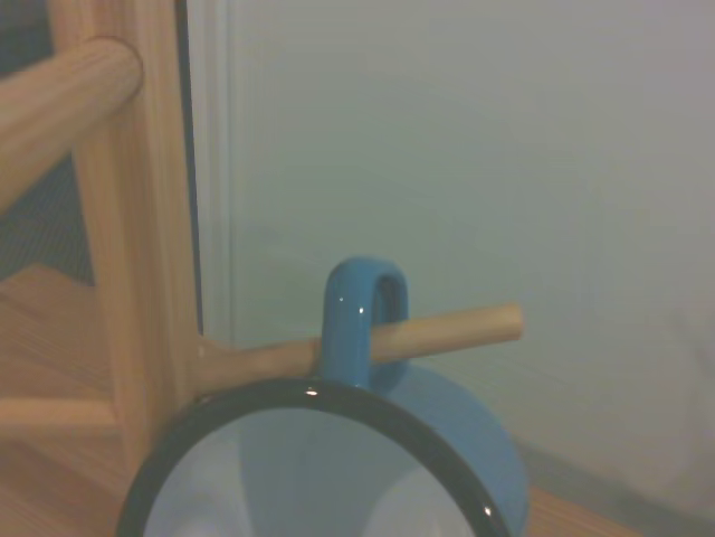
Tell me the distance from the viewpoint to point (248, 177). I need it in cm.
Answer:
About 79.4 centimeters.
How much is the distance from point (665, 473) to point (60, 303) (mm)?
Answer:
~585 millimeters
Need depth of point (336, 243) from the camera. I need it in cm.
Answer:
Depth: 77.0 centimeters.
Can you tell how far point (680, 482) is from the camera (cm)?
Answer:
It's 68.4 centimeters away.
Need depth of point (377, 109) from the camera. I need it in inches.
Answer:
26.0 inches or so.
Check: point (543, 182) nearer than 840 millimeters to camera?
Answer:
Yes.
